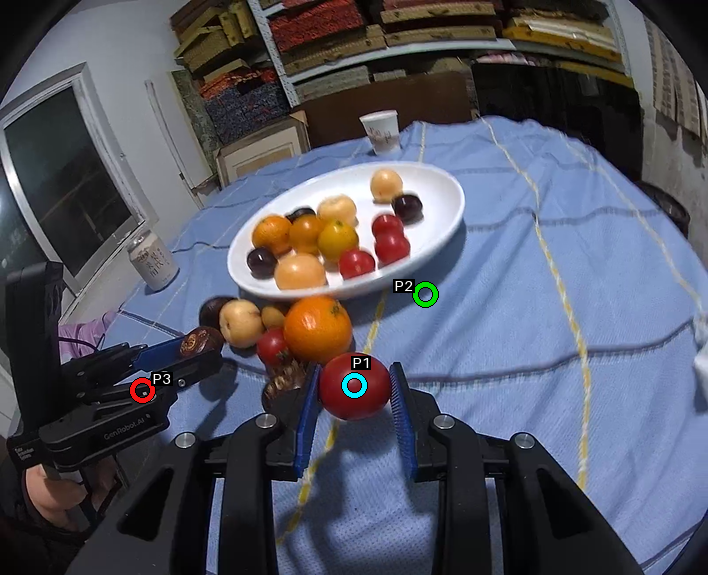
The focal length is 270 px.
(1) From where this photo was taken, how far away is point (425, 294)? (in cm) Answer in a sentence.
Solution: The camera is separated from point (425, 294) by 20.6 centimetres.
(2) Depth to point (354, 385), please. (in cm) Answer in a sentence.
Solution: Measured from the camera, point (354, 385) is 10.7 centimetres away.
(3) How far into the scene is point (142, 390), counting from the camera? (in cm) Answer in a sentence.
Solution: The distance between the lens and point (142, 390) is 11.1 centimetres.
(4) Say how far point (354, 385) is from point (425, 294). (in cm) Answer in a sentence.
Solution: The distance of point (354, 385) from point (425, 294) is about 11.9 centimetres.
